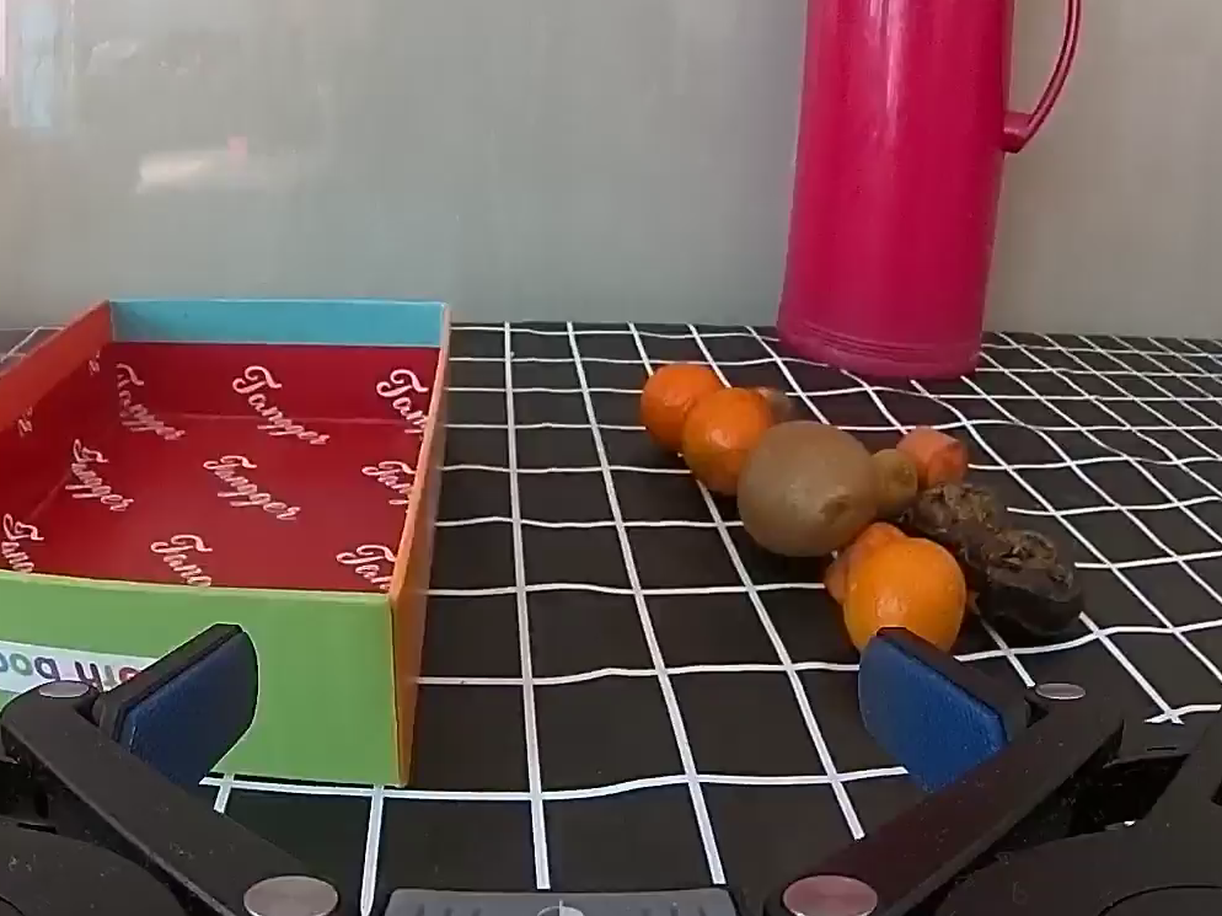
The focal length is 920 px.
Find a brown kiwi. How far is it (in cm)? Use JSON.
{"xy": [808, 488], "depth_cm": 29.5}
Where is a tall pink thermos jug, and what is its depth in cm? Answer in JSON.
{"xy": [911, 81], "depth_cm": 46.7}
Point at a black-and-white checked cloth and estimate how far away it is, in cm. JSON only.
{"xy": [625, 671], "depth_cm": 26.2}
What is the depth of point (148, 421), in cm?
40.8
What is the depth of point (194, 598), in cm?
18.2
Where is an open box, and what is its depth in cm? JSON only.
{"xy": [119, 609], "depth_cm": 18.3}
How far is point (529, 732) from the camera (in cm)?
23.6
